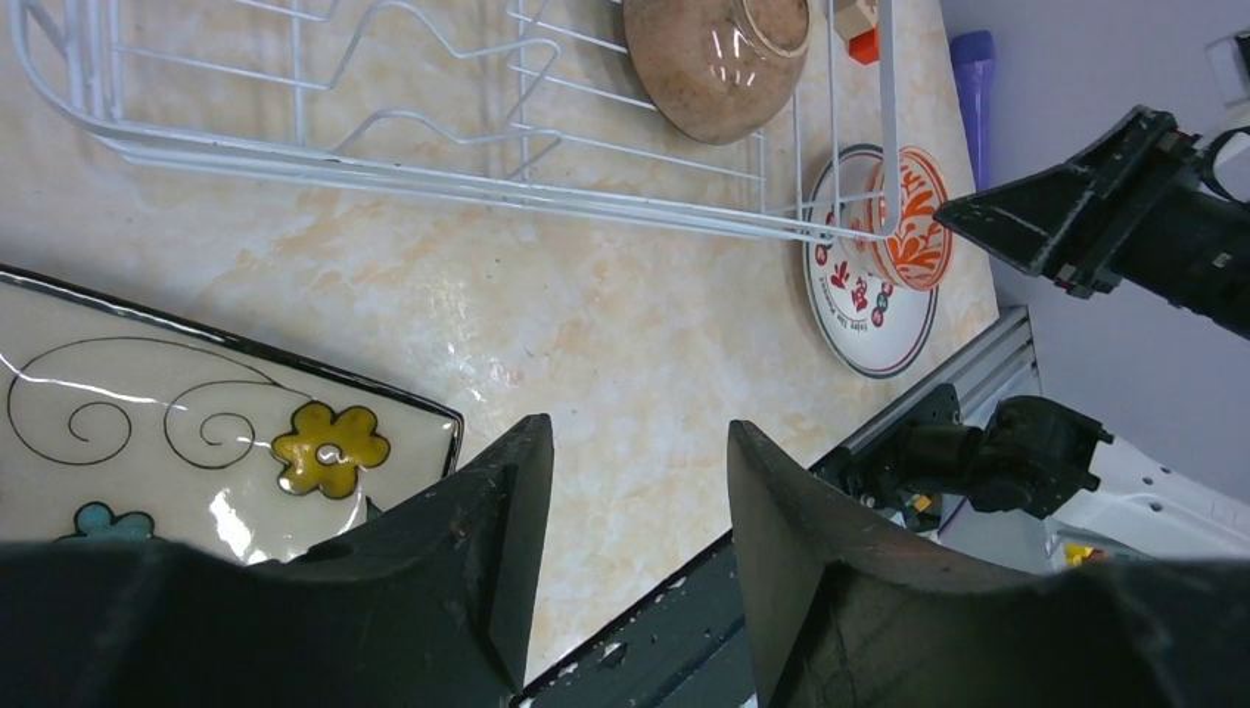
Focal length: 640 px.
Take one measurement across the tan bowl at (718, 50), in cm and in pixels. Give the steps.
Real size ≈ 10.1 cm
Edges: (637, 72), (801, 72)
Apparent size = 801 - 637 = 164 px
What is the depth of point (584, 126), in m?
0.394
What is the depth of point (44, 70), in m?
0.245
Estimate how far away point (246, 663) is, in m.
0.039
